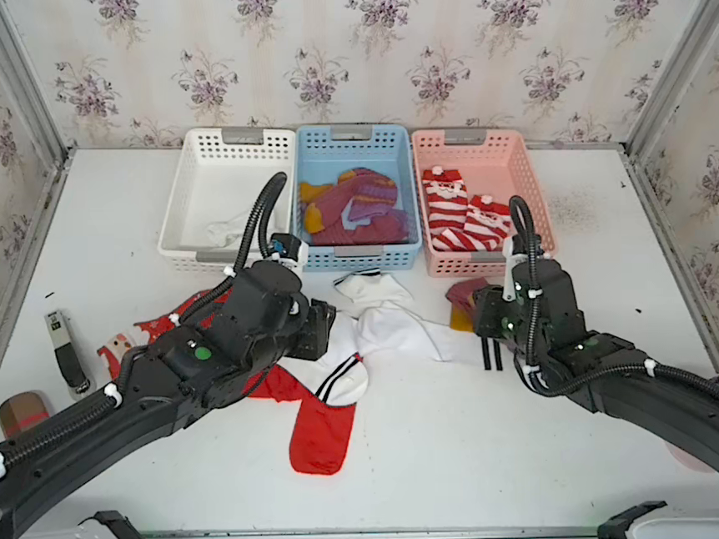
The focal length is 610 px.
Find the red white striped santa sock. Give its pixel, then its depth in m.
(447, 188), 1.130 m
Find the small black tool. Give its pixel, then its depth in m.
(57, 329), 0.921 m
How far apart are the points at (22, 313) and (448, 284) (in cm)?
68.9
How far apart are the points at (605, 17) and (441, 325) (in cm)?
60.9
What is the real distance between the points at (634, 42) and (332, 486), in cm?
90.2
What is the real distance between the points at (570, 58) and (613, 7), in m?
0.114
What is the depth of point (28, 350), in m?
0.937
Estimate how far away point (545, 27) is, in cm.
107.4
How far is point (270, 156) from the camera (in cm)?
117.5
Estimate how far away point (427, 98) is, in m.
1.192
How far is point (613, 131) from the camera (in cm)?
125.0
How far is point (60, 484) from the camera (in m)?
0.461
